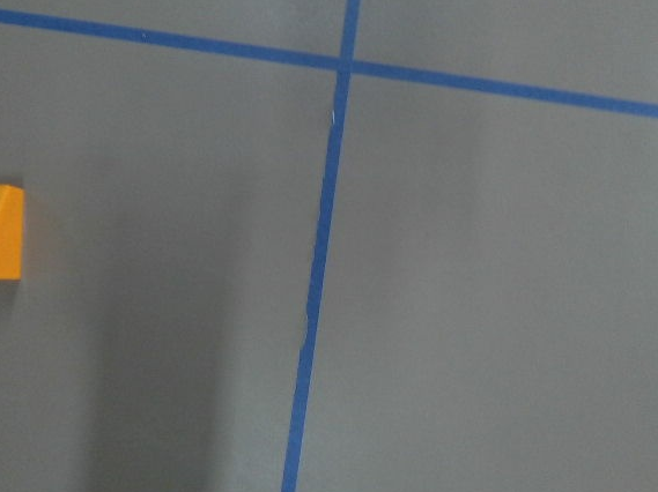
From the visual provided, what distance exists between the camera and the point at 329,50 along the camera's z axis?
390 millimetres

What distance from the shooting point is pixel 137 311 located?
37.5cm

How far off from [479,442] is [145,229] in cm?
28.3

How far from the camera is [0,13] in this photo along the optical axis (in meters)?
0.38

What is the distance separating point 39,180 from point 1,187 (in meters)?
0.03

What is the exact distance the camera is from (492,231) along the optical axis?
391 millimetres

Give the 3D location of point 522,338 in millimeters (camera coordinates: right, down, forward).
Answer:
(140, 68, 389)

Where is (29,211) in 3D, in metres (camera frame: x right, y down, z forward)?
(-0.211, -0.024, 0.375)

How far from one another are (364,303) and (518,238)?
122mm

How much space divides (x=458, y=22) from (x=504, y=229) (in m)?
0.16

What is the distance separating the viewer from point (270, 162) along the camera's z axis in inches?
15.13

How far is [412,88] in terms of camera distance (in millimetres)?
392

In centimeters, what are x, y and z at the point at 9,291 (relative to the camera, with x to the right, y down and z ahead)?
(-22.3, 3.2, 37.2)

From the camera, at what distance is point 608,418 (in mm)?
389

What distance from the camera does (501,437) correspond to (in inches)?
15.14

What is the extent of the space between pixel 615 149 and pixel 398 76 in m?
0.17

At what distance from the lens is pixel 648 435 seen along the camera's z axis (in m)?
0.39

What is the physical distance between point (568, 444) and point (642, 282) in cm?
13.1
